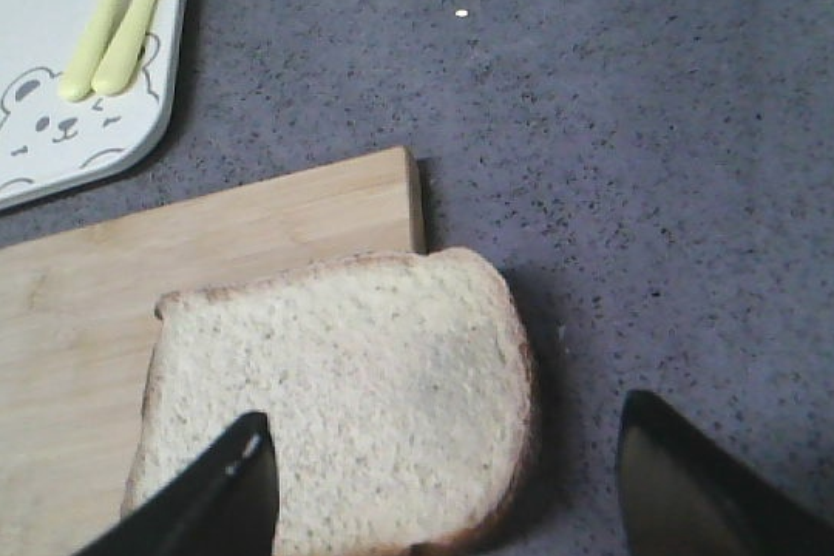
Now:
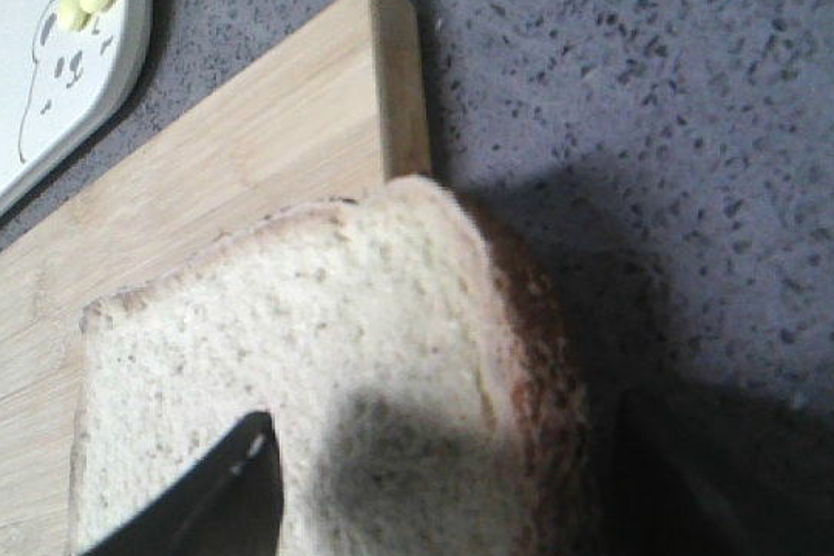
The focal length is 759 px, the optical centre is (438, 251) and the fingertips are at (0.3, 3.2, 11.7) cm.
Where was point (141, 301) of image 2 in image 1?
[226, 295]
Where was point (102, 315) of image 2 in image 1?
[180, 302]
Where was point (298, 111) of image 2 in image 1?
[345, 206]
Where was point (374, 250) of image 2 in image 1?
[435, 280]
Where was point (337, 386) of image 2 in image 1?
[406, 345]
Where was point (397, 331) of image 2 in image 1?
[449, 319]
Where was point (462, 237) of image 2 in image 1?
[493, 278]
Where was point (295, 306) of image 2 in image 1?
[375, 304]
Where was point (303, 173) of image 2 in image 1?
[349, 241]
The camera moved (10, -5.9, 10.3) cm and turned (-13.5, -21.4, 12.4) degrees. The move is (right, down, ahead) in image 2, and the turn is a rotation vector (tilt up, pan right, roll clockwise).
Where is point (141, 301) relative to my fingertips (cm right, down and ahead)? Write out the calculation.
Match in image 1: (226, 295)
Lens distortion: small
With the camera's turn undone = (226, 295) rotated by (13.5, 21.4, -12.4) degrees = (508, 129)
Disparity in x = 508 - 141 = 367 px
Pixels from centre = 508 - 438 = 70 px
Depth = (focal length * move right - pixels from centre * move ahead) / disparity = (759 * 10 - 70 * 10.3) / 367 = (7590 - 721) / 367 = 6869 / 367 = 18.7 cm
Right of the camera = (x - centre x) * depth / focal length = (141 - 438) * 18.7 / 759 = -7.3 cm
Down from the camera = (y - centre y) * depth / focal length = (301 - 251) * 18.7 / 759 = 1.2 cm
Offset = (right, down, depth) - fingertips = (-7.3, 1.2, 18.7) - (0.3, 3.2, 11.7) = (-7.6, -2.0, 7.0) cm
Would the fingertips close on that exact spot? no
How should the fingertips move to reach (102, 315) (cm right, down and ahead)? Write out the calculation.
Match in image 1: (180, 302)
Lens distortion: small
With the camera's turn undone = (180, 302) rotated by (13.5, 21.4, -12.4) degrees = (468, 145)
Disparity in x = 468 - 102 = 366 px
Pixels from centre = 468 - 438 = 30 px
Depth = (focal length * move right - pixels from centre * move ahead) / disparity = (759 * 10 - 30 * 10.3) / 366 = (7590 - 309) / 366 = 7281 / 366 = 19.9 cm
Right of the camera = (x - centre x) * depth / focal length = (102 - 438) * 19.9 / 759 = -8.8 cm
Down from the camera = (y - centre y) * depth / focal length = (315 - 251) * 19.9 / 759 = 1.7 cm
Offset = (right, down, depth) - fingertips = (-8.8, 1.7, 19.9) - (0.3, 3.2, 11.7) = (-9.1, -1.5, 8.2) cm
Would the fingertips close on that exact spot? no
